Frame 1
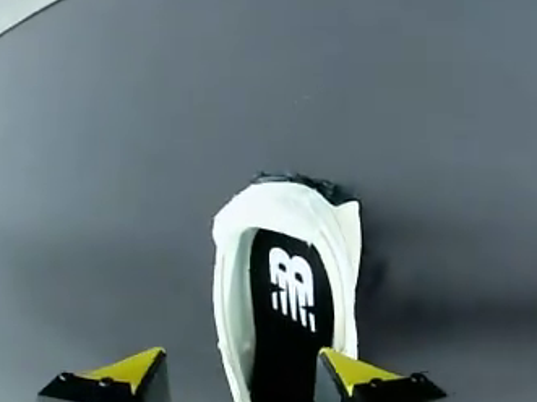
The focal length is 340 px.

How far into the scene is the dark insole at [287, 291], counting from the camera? Close to 214 millimetres.
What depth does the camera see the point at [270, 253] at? It's 217 millimetres away.
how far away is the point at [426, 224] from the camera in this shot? The camera is 237 millimetres from the point at [426, 224].
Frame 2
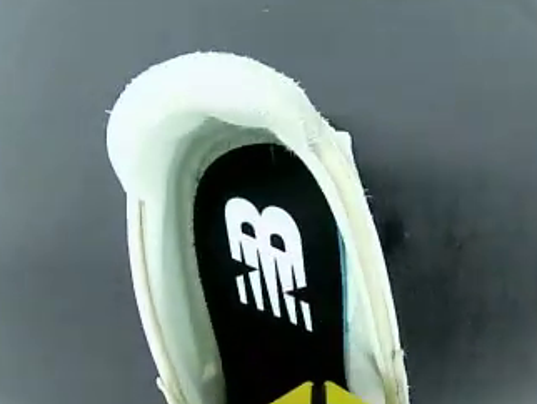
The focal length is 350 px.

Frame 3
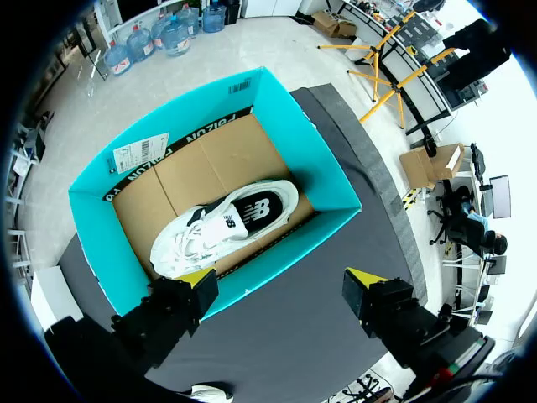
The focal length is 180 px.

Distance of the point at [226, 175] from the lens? Roughly 343 millimetres.
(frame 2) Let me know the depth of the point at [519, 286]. It's about 167 millimetres away.
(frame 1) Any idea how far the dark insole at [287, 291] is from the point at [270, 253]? It comes to 27 millimetres.
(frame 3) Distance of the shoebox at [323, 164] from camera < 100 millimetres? No.
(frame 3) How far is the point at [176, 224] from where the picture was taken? Approximately 269 millimetres.
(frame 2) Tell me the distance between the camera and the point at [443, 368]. Maybe 172 millimetres.
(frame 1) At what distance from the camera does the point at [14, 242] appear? 352 millimetres.
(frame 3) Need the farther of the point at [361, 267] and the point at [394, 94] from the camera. It's the point at [394, 94].
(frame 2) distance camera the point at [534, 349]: Approximately 166 millimetres.
